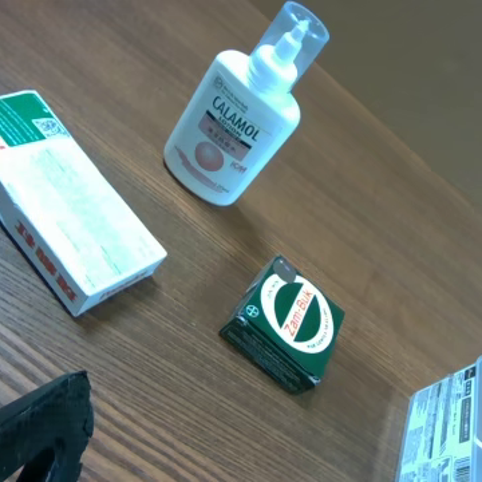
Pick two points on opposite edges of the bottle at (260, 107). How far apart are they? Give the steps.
Actual span: about 6.1 cm
Edge pixels: (207, 72), (293, 129)
Span in pixels = sqrt((293 - 207)^2 + (129 - 72)^2) = 103 px
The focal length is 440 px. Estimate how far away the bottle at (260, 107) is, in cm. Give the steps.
Depth = focal length * actual span / span in pixels = 440 * 6.1 / 103 = 26.1 cm
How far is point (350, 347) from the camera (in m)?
0.316
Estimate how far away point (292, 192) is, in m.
0.383
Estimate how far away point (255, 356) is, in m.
0.255
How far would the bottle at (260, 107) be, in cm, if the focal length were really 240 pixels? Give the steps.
Depth = focal length * actual span / span in pixels = 240 * 6.1 / 103 = 14.2 cm
